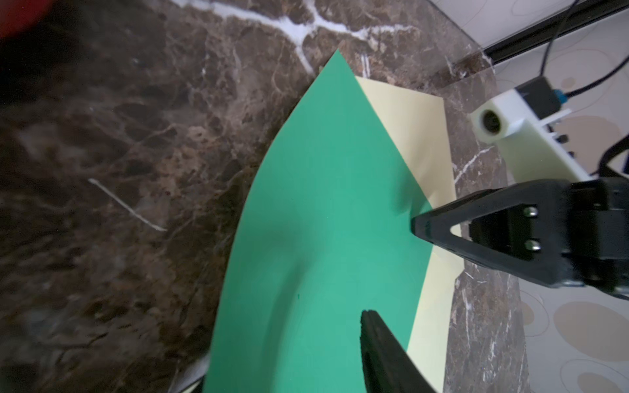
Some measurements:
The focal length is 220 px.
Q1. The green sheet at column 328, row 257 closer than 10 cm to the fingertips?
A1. Yes.

